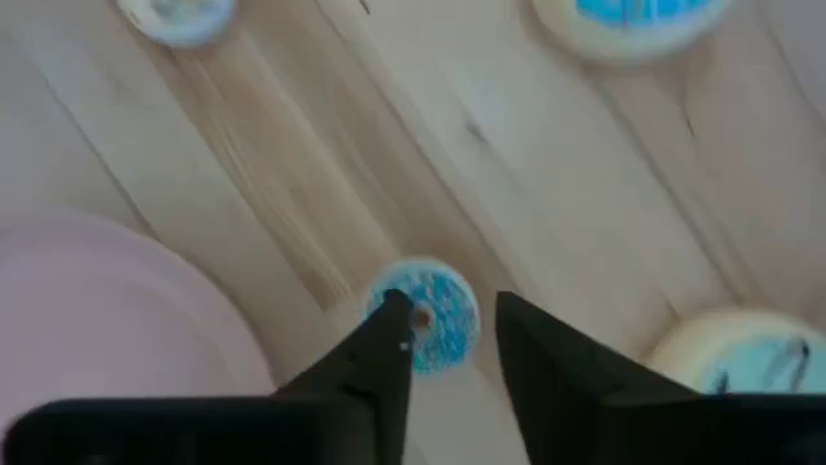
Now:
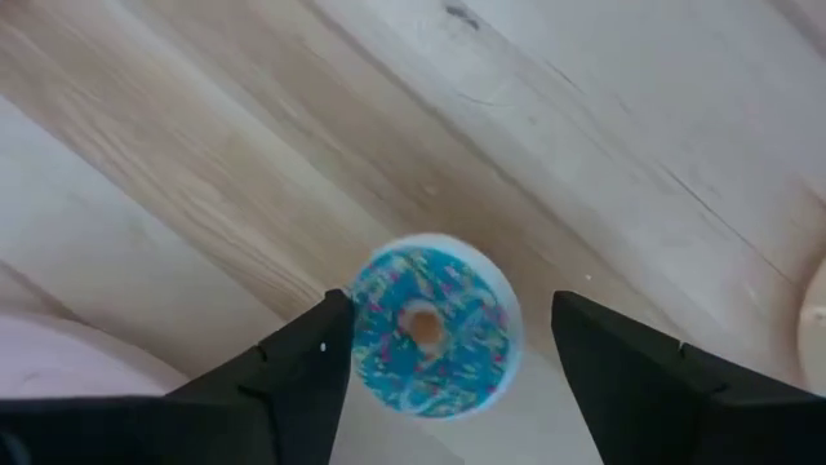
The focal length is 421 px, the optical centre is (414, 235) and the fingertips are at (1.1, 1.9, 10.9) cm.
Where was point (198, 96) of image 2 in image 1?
[299, 133]
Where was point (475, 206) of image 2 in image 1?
[454, 246]
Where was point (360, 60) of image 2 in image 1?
[407, 141]
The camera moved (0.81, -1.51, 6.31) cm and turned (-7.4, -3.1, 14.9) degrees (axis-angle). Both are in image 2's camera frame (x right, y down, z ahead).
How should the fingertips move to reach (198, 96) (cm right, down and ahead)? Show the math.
Match in image 1: (299, 133)
Lens distortion: small
With the camera's turn undone = (299, 133) rotated by (7.4, 3.1, -14.9) degrees = (290, 107)
Disparity in x = 290 − 198 = 92 px
Pixels from centre = 290 − 414 = -124 px
Depth = (focal length × move right − pixels from centre × move ahead) ÷ disparity = (421 × 0.81 − (-124) × 6.31) ÷ 92 = (341.01 − (-782.44)) ÷ 92 = 1123.45 ÷ 92 = 12.2 cm
Right of the camera = (x − centre x) × depth ÷ focal length = (198 − 414) × 12.2 ÷ 421 = -6.3 cm
Down from the camera = (y − centre y) × depth ÷ focal length = (96 − 235) × 12.2 ÷ 421 = -4.0 cm
From the fingertips = (right, down, depth) − fingertips = (-6.3, -4.0, 12.2) − (1.1, 1.9, 10.9) = (-7.4, -5.9, 1.3) cm
Would closing now pinch that exact spot? no
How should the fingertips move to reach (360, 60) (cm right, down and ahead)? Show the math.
Match in image 1: (407, 141)
Lens distortion: small
With the camera's turn undone = (407, 141) rotated by (7.4, 3.1, -14.9) degrees = (398, 85)
Disparity in x = 398 − 360 = 38 px
Pixels from centre = 398 − 414 = -16 px
Depth = (focal length × move right − pixels from centre × move ahead) ÷ disparity = (421 × 0.81 − (-16) × 6.31) ÷ 38 = (341.01 − (-100.96)) ÷ 38 = 441.97 ÷ 38 = 11.6 cm
Right of the camera = (x − centre x) × depth ÷ focal length = (360 − 414) × 11.6 ÷ 421 = -1.5 cm
Down from the camera = (y − centre y) × depth ÷ focal length = (60 − 235) × 11.6 ÷ 421 = -4.8 cm
From the fingertips = (right, down, depth) − fingertips = (-1.5, -4.8, 11.6) − (1.1, 1.9, 10.9) = (-2.6, -6.7, 0.7) cm
Would closing now pinch that exact spot? no
